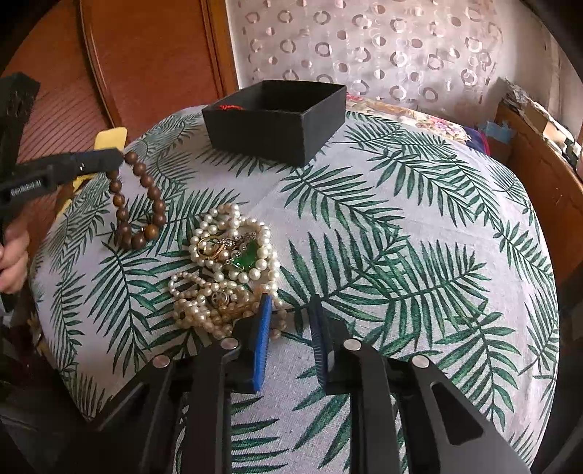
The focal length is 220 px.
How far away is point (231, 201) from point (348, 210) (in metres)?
0.099

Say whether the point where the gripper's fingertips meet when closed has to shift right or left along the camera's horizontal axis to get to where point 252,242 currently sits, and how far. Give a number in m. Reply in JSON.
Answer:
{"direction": "left", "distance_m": 0.027}

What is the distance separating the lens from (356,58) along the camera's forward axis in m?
1.313

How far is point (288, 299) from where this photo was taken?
0.440 feet

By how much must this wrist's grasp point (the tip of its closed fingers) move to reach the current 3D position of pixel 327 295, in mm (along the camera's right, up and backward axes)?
(21, 6, -4)

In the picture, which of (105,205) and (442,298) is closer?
(442,298)

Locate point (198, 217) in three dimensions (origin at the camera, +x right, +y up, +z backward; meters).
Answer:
(-0.079, 0.024, -0.182)

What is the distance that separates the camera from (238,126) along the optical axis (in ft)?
0.657

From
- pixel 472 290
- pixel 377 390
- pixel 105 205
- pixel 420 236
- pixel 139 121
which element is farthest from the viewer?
pixel 139 121

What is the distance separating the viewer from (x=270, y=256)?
5.67 inches

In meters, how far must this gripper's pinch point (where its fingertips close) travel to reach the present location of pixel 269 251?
0.039

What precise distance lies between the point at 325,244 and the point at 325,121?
13.8cm

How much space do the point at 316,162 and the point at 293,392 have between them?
19.7 cm

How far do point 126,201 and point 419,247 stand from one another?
307 mm

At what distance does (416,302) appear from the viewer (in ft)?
0.404

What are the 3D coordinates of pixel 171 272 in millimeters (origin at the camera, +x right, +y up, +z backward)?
(-89, -20, -152)

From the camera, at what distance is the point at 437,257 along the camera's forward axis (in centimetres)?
14.0

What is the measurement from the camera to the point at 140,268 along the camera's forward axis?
0.512ft

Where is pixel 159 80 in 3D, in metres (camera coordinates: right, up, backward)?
(-0.605, 0.764, -0.691)

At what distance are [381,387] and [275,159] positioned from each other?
211mm

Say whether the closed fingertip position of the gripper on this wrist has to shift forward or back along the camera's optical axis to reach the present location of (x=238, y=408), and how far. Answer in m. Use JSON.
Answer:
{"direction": "back", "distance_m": 0.032}

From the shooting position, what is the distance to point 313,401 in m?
0.098

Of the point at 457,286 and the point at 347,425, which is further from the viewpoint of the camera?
the point at 457,286

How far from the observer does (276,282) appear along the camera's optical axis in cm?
13.8

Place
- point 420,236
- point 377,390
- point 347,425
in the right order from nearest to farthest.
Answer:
point 377,390, point 347,425, point 420,236

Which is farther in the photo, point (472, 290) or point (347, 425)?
point (472, 290)

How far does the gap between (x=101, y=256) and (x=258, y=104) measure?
27.9cm
